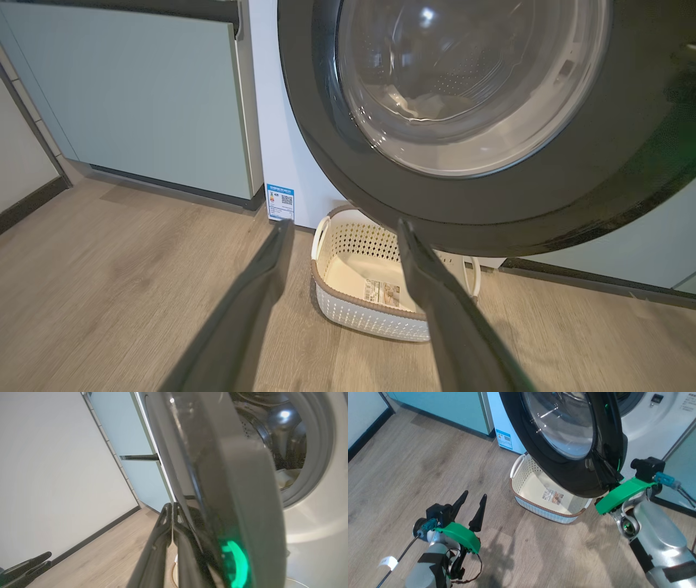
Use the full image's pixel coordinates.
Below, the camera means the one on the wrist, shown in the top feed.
What's the distance from my viewpoint to the small blue label @ column 280, row 201?
A: 662 millimetres
B: 352 millimetres

A

Which is closest to the camera between point column 438, row 288 and point column 458, row 55?
A: point column 458, row 55
B: point column 438, row 288

B

distance from camera to point column 139, row 326?
A: 510 millimetres
B: 359 millimetres

A

